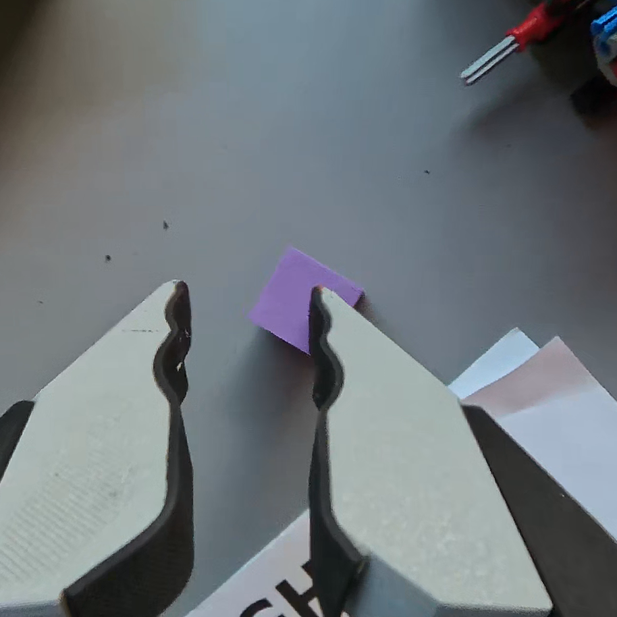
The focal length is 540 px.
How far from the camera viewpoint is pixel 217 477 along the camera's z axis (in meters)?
0.19

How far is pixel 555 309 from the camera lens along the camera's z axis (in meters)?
0.18

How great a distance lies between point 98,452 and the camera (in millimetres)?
79

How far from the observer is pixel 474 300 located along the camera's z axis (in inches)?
7.14

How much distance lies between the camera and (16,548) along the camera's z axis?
0.06 metres
